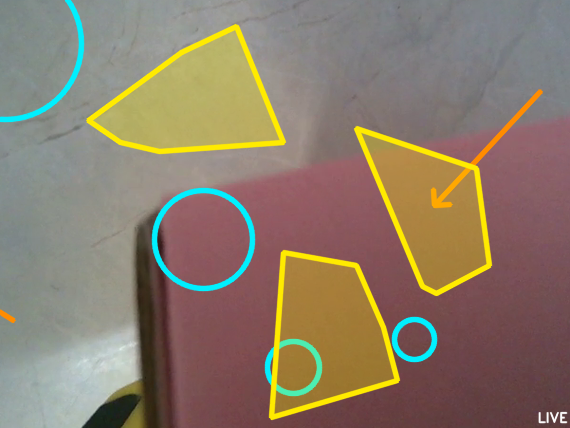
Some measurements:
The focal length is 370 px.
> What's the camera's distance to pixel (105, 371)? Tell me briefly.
Roughly 10.2 cm.
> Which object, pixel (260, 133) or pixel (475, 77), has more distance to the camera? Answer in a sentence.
Pixel (475, 77) is the more distant one.
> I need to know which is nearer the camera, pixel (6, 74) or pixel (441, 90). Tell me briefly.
Pixel (6, 74), I think.
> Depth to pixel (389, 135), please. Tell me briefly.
Roughly 12.3 cm.
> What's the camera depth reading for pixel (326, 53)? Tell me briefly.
Maybe 10.7 cm.
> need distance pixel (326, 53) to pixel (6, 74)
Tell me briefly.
Around 7.9 cm.
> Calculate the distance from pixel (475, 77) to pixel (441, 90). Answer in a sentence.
They're about 1.6 cm apart.
